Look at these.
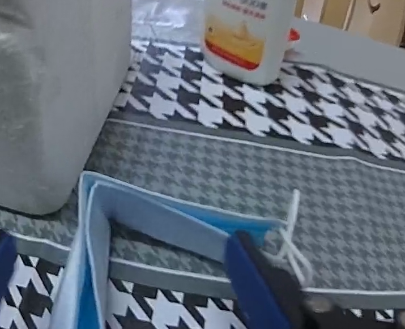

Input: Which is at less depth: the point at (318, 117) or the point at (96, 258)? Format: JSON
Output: {"answer": "point at (96, 258)"}
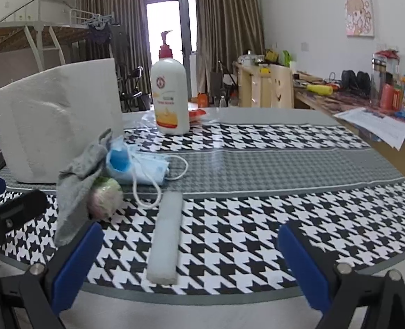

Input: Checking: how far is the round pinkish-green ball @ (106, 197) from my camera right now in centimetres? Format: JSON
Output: {"answer_cm": 18.6}
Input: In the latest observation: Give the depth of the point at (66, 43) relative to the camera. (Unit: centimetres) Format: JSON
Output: {"answer_cm": 264.2}
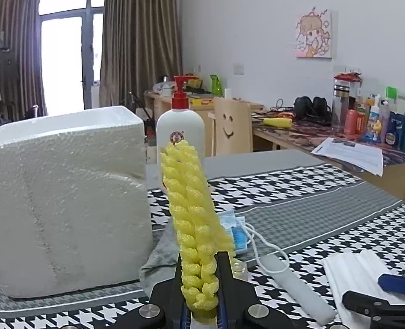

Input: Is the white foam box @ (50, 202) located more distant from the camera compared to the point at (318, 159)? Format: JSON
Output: {"answer": false}
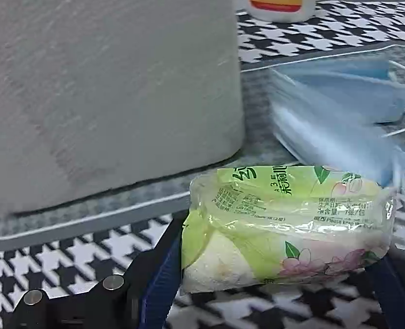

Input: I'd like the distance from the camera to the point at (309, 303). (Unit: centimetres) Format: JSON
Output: {"answer_cm": 11.8}
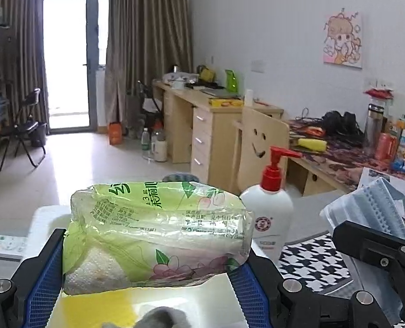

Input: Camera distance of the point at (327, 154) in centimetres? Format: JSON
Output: {"answer_cm": 96.1}
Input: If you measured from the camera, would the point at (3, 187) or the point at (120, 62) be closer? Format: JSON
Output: {"answer": "point at (3, 187)"}
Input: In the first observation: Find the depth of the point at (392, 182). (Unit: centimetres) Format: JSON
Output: {"answer_cm": 23.5}
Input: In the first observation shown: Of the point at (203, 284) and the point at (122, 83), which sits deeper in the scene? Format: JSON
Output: {"answer": "point at (122, 83)"}
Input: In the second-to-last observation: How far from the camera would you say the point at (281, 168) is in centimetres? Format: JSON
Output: {"answer_cm": 10.3}
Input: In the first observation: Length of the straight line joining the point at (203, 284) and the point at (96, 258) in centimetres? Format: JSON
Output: {"answer_cm": 5.7}
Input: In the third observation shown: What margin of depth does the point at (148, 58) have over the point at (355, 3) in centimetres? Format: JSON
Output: {"answer_cm": 242.8}
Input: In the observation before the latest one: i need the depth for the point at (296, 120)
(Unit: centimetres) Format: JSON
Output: {"answer_cm": 13.7}
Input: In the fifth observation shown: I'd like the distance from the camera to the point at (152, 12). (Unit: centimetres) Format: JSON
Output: {"answer_cm": 307.7}
